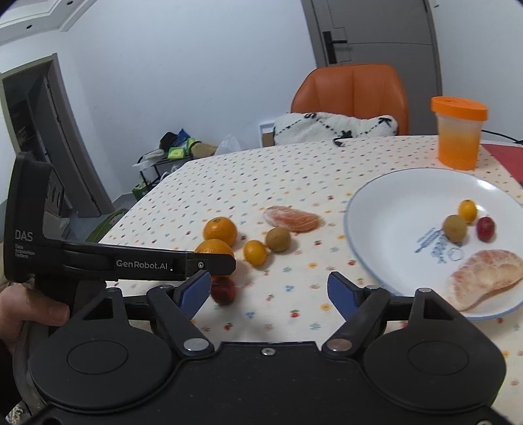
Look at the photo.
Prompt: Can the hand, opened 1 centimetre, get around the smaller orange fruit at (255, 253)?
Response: no

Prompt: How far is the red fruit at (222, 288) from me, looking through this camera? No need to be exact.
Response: 20 centimetres

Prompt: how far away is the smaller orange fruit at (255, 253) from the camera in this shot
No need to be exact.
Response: 24 centimetres

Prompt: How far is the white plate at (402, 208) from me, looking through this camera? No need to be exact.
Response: 24 centimetres

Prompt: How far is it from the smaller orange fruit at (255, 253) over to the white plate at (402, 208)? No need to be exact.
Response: 17 centimetres

